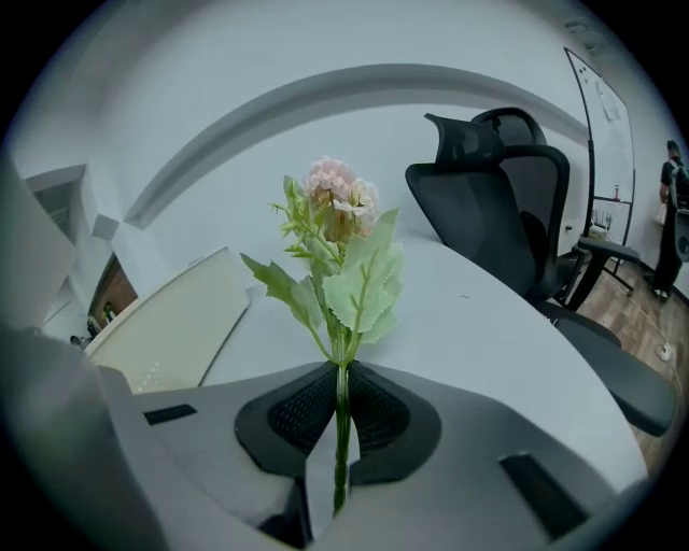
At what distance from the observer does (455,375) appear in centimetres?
12.1

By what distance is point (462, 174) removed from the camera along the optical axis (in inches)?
14.59

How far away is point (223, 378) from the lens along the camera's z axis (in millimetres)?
173

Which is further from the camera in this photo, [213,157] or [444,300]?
[213,157]

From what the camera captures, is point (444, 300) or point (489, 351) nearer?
point (489, 351)

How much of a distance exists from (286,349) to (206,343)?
0.133 metres

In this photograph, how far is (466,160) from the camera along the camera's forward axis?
339mm

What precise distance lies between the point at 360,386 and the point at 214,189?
1140 mm

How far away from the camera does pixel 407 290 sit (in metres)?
0.254

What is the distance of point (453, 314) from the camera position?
182 millimetres

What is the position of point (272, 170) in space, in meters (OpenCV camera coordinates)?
(-0.366, -0.545, 0.708)

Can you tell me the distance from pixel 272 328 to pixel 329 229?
21.4 cm

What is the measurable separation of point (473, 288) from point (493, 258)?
11.94 inches

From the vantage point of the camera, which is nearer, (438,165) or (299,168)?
(438,165)

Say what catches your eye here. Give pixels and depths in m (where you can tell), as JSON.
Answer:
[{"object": "stem", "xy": [341, 429]}, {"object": "bloom", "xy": [335, 198], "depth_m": 0.117}]

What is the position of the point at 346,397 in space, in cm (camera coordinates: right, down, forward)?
(0.1, 8.1, 9.5)

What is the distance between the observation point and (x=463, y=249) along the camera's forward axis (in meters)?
0.357

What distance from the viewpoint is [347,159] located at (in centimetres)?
70.0
